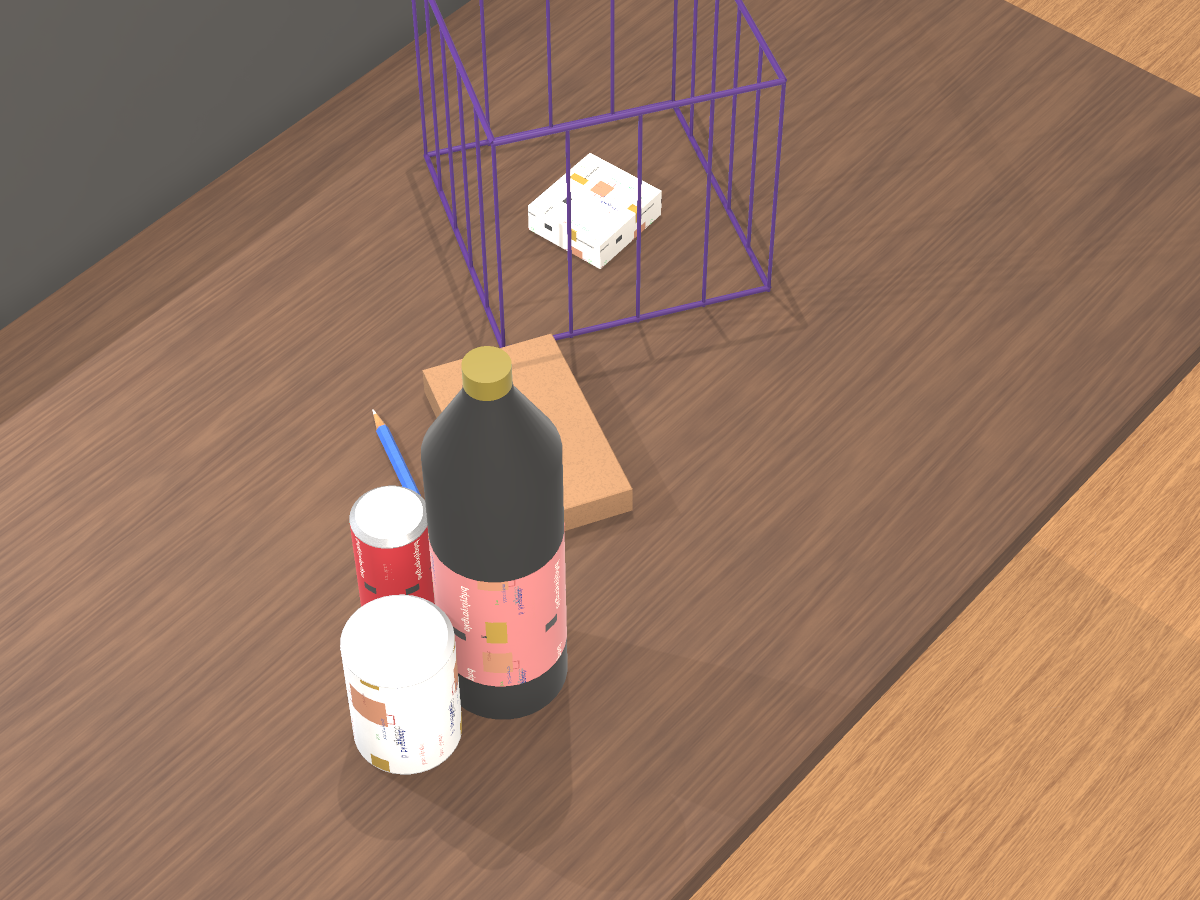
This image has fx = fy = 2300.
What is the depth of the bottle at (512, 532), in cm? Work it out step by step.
Physical size ≈ 8.5 cm
Opposite edges: (428, 534), (563, 531)
Size in pixels = sqrt((563 - 428)^2 + (534 - 531)^2) = 135 px
Distance from the camera = focal length * physical size / size in pixels = 2300 * 8.5 / 135 = 144.8 cm
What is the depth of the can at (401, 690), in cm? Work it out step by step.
Physical size ≈ 12.5 cm
Opposite edges: (392, 595), (410, 773)
Size in pixels = sqrt((410 - 392)^2 + (773 - 595)^2) = 179 px
Distance from the camera = focal length * physical size / size in pixels = 2300 * 12.5 / 179 = 160.6 cm
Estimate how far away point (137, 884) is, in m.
1.492
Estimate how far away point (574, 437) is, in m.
1.706
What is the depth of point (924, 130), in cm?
196.5
